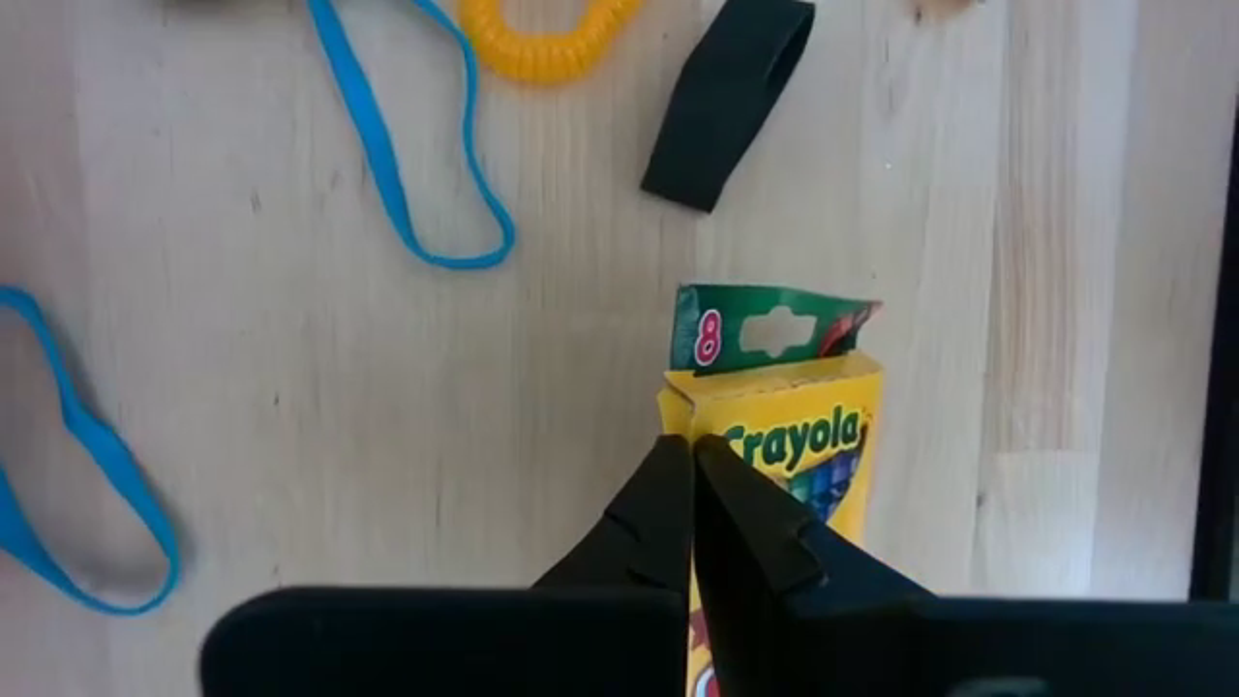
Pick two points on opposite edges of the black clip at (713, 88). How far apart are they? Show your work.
Real span ≈ 2.2 cm
Edges: (682, 71), (765, 117)
Span in pixels = √((765 − 682)² + (117 − 71)²) = 95 px
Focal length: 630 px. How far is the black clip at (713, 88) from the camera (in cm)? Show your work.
Depth = focal length × real span ÷ span in pixels = 630 × 2.2 ÷ 95 = 14.6 cm
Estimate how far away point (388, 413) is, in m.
0.152
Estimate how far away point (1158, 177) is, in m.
0.197
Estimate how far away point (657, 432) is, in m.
0.168
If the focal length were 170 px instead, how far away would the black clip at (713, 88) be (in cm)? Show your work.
Depth = focal length × real span ÷ span in pixels = 170 × 2.2 ÷ 95 = 3.9 cm
